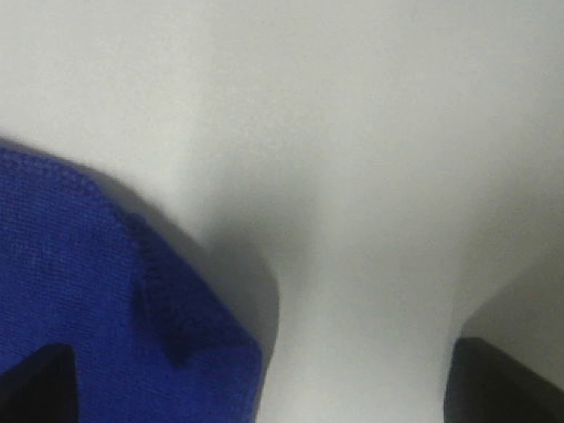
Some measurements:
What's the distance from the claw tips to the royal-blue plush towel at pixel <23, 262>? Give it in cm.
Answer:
About 7.3 cm
